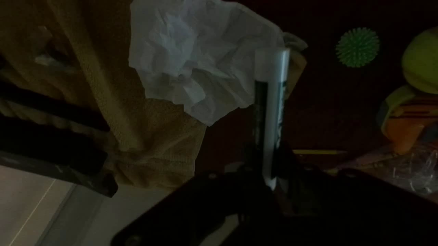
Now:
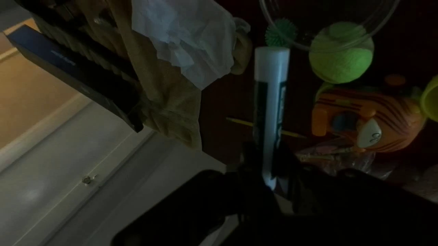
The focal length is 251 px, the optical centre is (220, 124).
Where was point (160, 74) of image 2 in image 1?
[143, 117]
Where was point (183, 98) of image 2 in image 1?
[178, 140]
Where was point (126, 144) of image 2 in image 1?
[46, 202]
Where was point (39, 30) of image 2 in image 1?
out of view
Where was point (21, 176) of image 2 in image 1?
out of view
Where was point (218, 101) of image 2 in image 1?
[230, 134]
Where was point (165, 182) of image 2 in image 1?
[111, 230]
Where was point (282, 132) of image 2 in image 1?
[316, 152]
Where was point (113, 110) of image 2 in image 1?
[68, 178]
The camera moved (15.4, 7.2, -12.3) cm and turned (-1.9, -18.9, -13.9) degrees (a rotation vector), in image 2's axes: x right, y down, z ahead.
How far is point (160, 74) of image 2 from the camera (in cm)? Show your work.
Match in image 1: (143, 117)
Lens distortion: small
Corrected for the turn = (143, 117) rotated by (1.9, 18.9, 13.9) degrees = (232, 101)
Disparity in x = 232 − 160 = 72 px
Pixels from centre = 232 − 220 = 12 px
Depth = (focal length × move right − pixels from centre × move ahead) ÷ disparity = (251 × 15.4 − 12 × (-12.3)) ÷ 72 = (3865.4 − (-147.6)) ÷ 72 = 4013 ÷ 72 = 55.7 cm
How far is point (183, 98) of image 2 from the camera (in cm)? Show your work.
Match in image 1: (178, 140)
Lens distortion: small
Corrected for the turn = (178, 140) rotated by (1.9, 18.9, 13.9) degrees = (259, 131)
Disparity in x = 259 − 183 = 76 px
Pixels from centre = 259 − 220 = 39 px
Depth = (focal length × move right − pixels from centre × move ahead) ÷ disparity = (251 × 15.4 − 39 × (-12.3)) ÷ 76 = (3865.4 − (-479.7)) ÷ 76 = 4345.1 ÷ 76 = 57.2 cm
